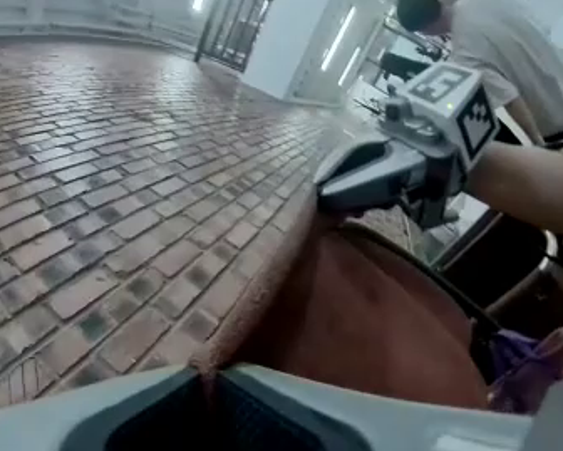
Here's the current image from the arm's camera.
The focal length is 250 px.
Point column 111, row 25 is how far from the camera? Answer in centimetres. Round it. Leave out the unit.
285

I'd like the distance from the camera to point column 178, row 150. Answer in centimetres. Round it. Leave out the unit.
83

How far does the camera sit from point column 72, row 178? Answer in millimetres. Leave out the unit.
471

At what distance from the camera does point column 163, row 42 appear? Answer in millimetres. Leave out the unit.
3460

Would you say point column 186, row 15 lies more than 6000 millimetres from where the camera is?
No

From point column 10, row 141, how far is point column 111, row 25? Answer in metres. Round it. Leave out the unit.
4.22

